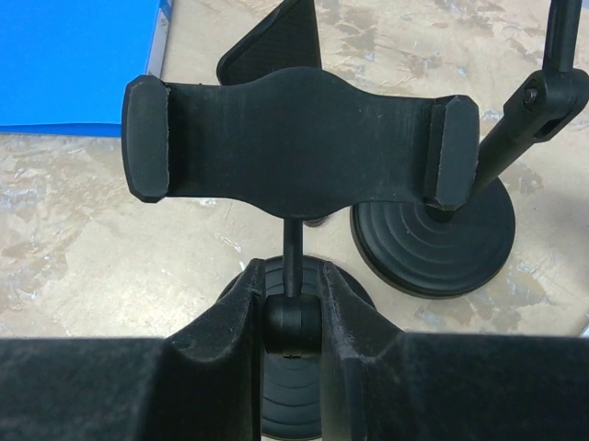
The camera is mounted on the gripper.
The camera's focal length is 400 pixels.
Q1. Pixel 397,128 is how far from pixel 583,313? Answer in centimeters. No need to be exact. Spell it out.
A1. Twenty-five centimetres.

Q2. Pixel 570,21 is how far from pixel 415,144? Answer in centimeters. No need to be exact. Spell it out.
A2. Nine centimetres.

Q3. Pixel 68,89 is how far from pixel 453,71? Answer in centimeters. No need to be exact. Spell it out.
A3. Thirty centimetres.

Q4. What depth would a depth sensor at the camera report for pixel 397,128? Answer in centimeters. No need to be exact. Spell it out.
A4. Nine centimetres.

Q5. is pixel 570,21 more distant from the lens than pixel 68,89
Yes or no?
A5. No.

